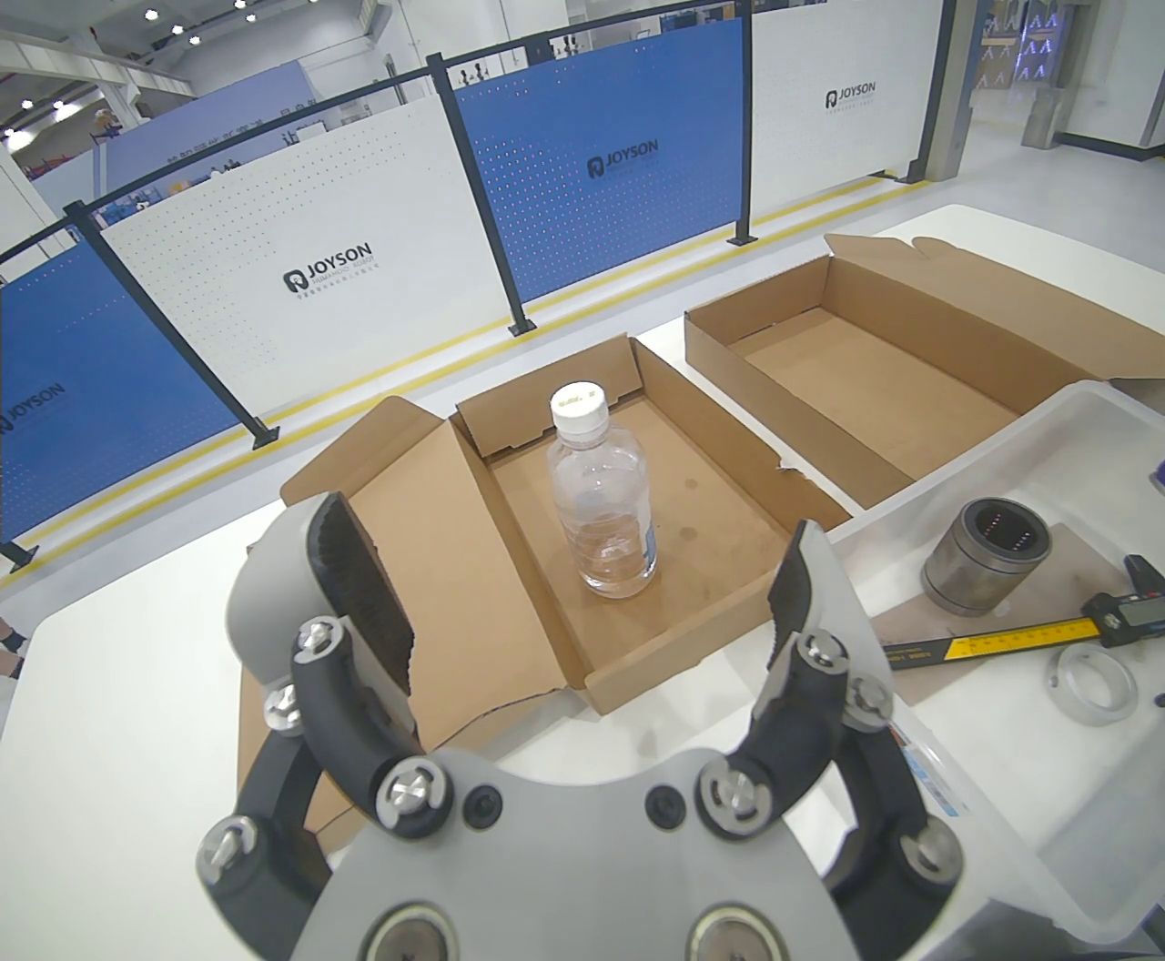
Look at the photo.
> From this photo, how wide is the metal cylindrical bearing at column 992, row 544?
5.2 centimetres
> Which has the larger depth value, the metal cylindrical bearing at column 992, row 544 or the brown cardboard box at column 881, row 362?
The brown cardboard box
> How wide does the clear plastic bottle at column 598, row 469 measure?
5.8 centimetres
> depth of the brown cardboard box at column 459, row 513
36.7 centimetres
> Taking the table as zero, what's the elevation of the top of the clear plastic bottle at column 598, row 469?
18.3 centimetres
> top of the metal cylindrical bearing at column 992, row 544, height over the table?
7.3 centimetres
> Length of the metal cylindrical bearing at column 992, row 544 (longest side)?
8.3 centimetres
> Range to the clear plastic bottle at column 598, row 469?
25.2 centimetres
